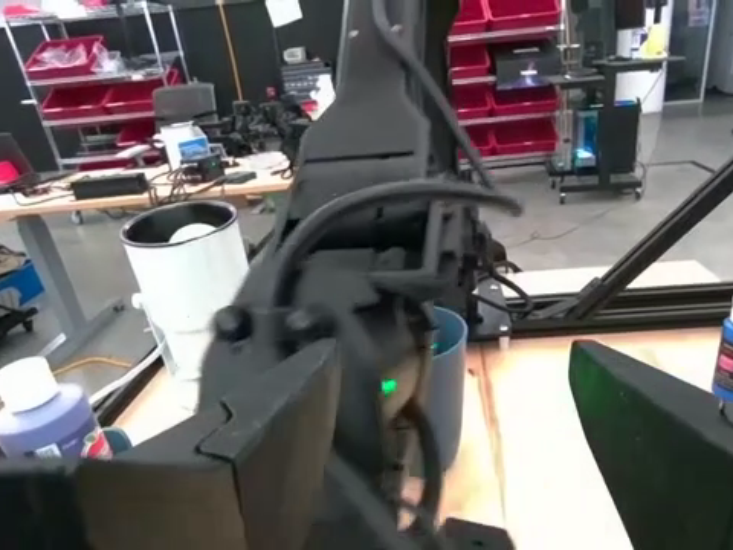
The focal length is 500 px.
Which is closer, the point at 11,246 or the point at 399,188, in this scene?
the point at 399,188

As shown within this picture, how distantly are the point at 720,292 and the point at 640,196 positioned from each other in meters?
3.492

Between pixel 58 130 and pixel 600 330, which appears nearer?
pixel 600 330

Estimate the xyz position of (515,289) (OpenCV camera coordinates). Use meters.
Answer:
(0.190, 0.018, 0.615)

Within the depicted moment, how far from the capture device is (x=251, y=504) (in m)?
0.065

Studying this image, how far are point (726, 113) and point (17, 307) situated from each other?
20.593 feet

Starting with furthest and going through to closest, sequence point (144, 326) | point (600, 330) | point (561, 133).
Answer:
point (561, 133)
point (144, 326)
point (600, 330)

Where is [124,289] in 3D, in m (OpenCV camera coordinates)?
(-1.476, 0.090, 3.173)

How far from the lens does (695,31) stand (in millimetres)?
4678

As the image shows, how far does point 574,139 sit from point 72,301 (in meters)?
3.515

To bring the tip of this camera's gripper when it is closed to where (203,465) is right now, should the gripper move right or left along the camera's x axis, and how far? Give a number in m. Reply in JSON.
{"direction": "left", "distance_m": 0.039}

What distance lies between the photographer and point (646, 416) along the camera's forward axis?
7.3cm

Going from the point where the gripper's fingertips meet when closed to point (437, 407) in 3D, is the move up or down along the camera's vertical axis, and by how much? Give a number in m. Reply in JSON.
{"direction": "down", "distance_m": 0.079}

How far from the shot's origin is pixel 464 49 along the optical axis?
3.650m

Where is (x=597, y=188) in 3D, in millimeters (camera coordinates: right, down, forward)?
(1802, -673, 3692)

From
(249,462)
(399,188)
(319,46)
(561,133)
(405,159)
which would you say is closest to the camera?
(249,462)

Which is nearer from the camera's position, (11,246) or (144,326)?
(144,326)

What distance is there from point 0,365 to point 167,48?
9.990 ft

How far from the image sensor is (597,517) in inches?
13.38

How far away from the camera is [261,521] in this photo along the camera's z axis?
6.8cm

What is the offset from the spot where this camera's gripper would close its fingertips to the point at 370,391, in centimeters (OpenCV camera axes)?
(-1.9, 1.6, 4.6)

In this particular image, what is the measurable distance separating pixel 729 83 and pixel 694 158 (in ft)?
5.530

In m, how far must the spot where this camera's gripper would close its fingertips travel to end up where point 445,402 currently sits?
0.273

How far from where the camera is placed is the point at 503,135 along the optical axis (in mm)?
3943

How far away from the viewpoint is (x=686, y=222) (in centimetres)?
48.6

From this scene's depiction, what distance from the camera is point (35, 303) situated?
9.726 feet

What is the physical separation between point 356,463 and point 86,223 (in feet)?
16.889
